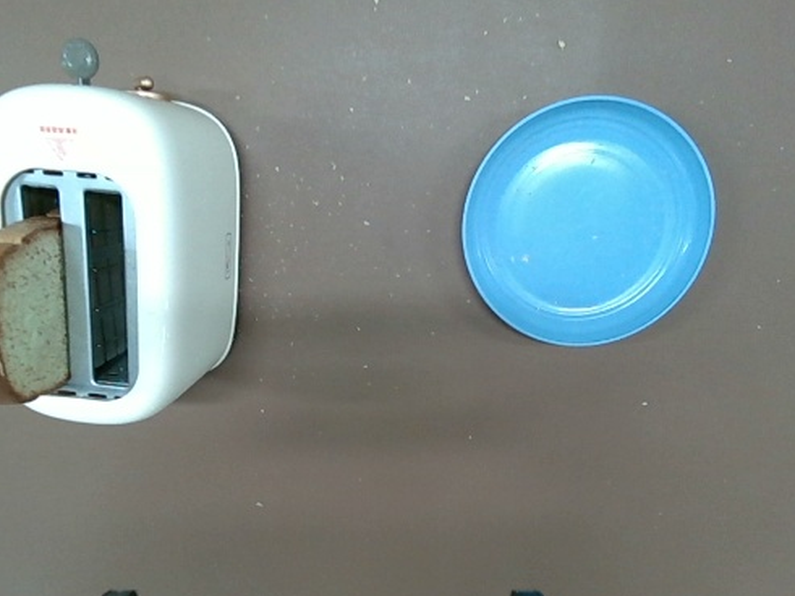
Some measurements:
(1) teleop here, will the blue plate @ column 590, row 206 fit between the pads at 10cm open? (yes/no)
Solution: No.
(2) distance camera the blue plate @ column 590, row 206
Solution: Around 51.4cm.
